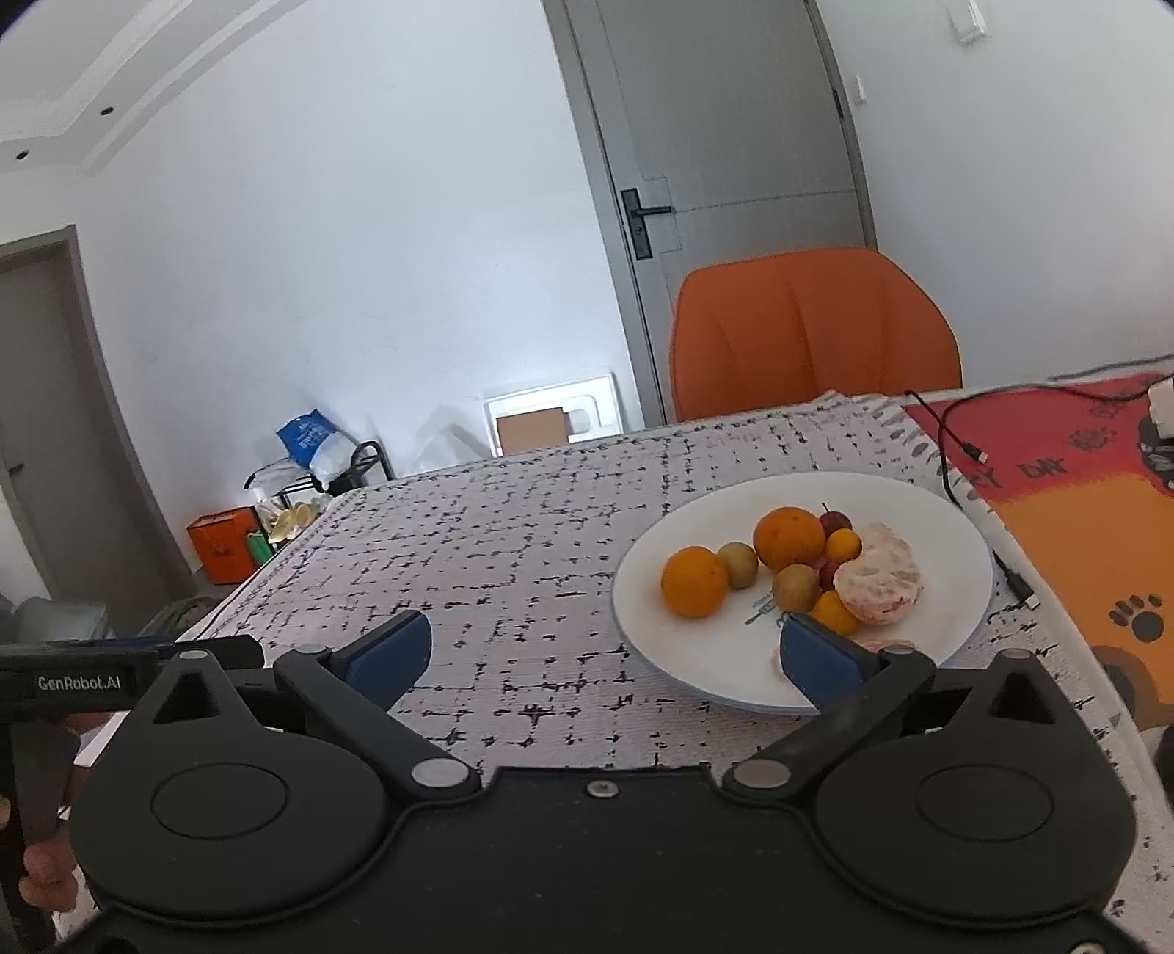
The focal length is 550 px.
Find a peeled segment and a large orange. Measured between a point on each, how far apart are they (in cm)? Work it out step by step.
Peeled segment: pixel (878, 584), depth ≈ 24.6 cm
Large orange: pixel (789, 534), depth ≈ 30.0 cm
Difference across the image ≈ 3.8 cm
Depth difference = 30.0 - 24.6 = 5.4 cm
Total distance = sqrt(difference across the image^2 + depth difference^2) = sqrt(3.8^2 + 5.4^2) = 6.6 cm
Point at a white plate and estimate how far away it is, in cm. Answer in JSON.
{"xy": [723, 657], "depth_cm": 26.7}
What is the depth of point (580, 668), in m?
0.29
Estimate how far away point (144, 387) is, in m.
1.98
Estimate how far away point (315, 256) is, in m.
1.72
